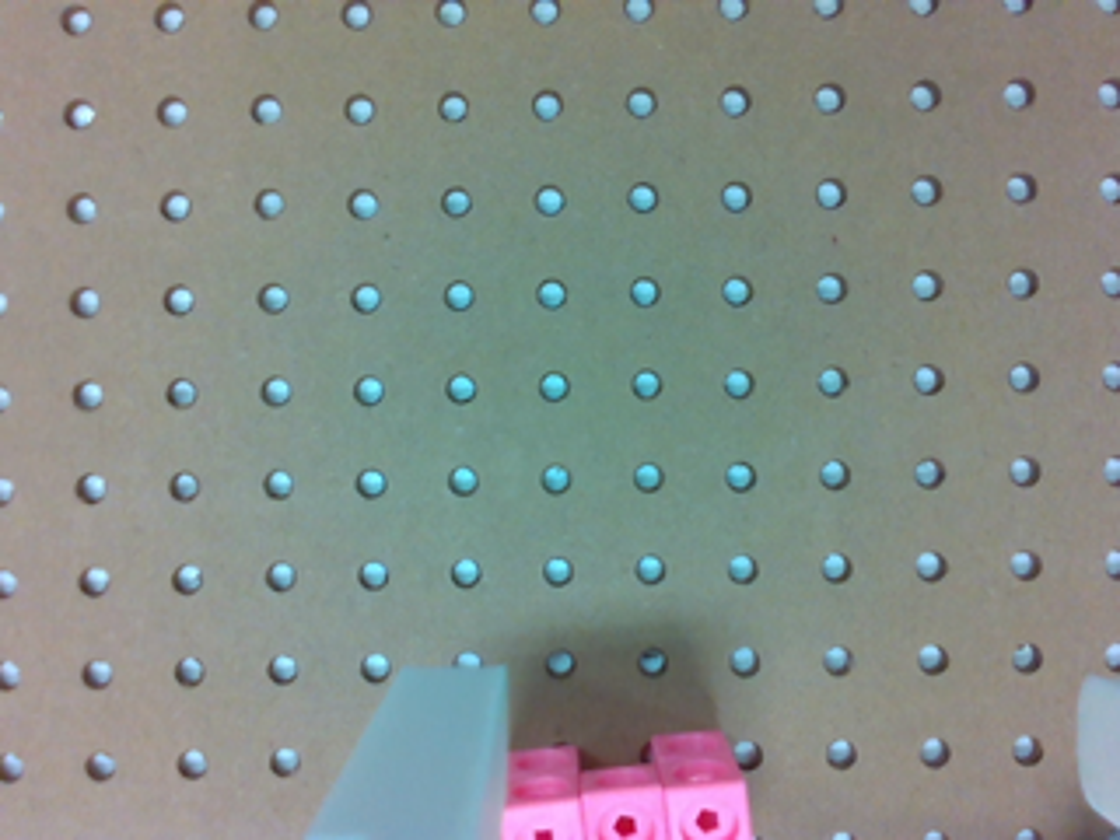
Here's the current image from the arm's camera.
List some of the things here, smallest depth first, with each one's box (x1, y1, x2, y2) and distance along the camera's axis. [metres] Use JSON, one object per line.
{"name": "pink toy brick", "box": [500, 746, 584, 840], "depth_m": 0.255}
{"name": "pink toy brick", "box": [581, 766, 668, 840], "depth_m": 0.256}
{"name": "pink toy brick", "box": [651, 732, 752, 840], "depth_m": 0.264}

